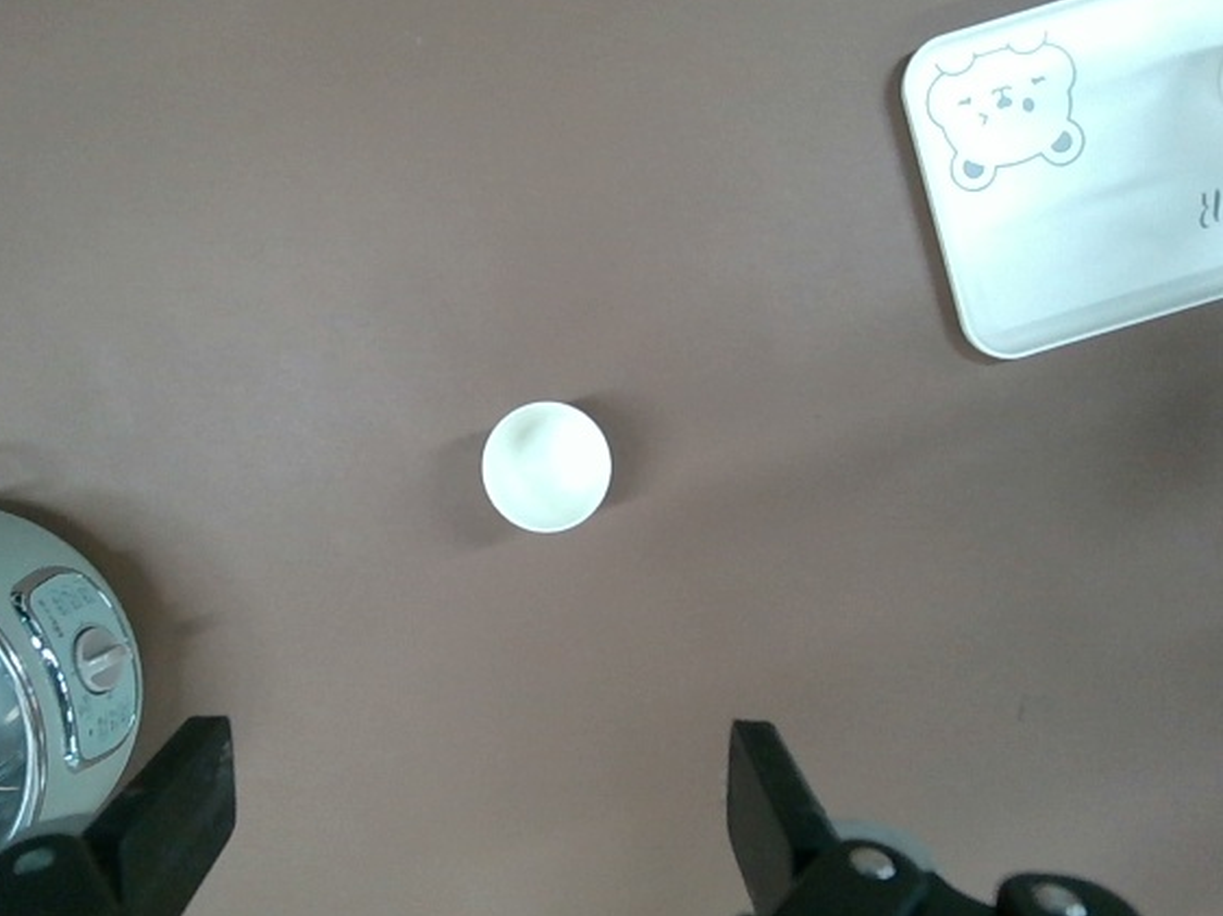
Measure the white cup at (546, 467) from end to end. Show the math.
Actual span ≈ 7.9 cm
Edge pixels: (546, 403), (546, 531)
Span in the image = 531 - 403 = 128 px
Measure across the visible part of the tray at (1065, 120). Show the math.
Actual span ≈ 22.2 cm
Edge pixels: (1052, 4), (1144, 319)
Span in the image = √((1144 - 1052)² + (319 - 4)²) = 328 px
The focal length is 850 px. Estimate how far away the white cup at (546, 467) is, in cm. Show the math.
Depth = focal length · actual span / span in the image = 850 · 7.9 / 128 = 52.5 cm
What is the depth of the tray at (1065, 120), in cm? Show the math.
Depth = focal length · actual span / span in the image = 850 · 22.2 / 328 = 57.5 cm
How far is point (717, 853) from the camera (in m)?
0.604
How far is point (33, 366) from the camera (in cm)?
58.1
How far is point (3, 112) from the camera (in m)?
0.569
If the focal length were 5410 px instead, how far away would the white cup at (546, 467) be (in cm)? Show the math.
Depth = focal length · actual span / span in the image = 5410 · 7.9 / 128 = 333.9 cm
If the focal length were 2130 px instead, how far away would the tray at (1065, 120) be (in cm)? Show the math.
Depth = focal length · actual span / span in the image = 2130 · 22.2 / 328 = 144.2 cm
